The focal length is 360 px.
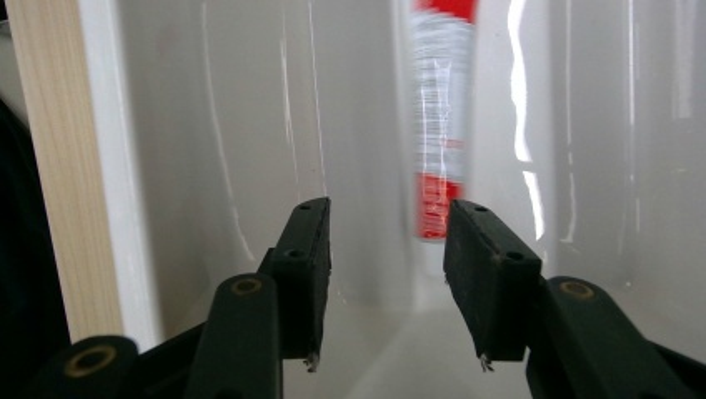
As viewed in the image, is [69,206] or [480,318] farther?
[69,206]

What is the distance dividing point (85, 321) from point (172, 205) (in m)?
0.09

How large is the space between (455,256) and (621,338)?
0.04 meters

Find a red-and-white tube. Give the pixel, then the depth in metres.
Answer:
[437,125], 0.183 metres

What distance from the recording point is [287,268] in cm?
7.3

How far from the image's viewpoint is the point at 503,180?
18.3 cm

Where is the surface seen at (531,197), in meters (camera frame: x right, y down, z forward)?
(0.091, -0.001, 0.182)

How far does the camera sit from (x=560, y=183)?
7.11 inches

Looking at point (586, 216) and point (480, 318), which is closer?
point (480, 318)

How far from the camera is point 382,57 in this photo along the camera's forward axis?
18.2 centimetres

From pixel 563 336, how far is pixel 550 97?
0.500 feet

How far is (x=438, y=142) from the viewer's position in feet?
0.60

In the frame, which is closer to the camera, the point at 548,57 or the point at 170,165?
the point at 548,57

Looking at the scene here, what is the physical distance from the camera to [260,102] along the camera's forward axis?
0.622ft

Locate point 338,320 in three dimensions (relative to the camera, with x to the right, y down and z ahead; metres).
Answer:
(-0.007, 0.066, 0.197)

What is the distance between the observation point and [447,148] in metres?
0.18

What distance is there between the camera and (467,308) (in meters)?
0.09

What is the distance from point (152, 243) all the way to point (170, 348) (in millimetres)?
162
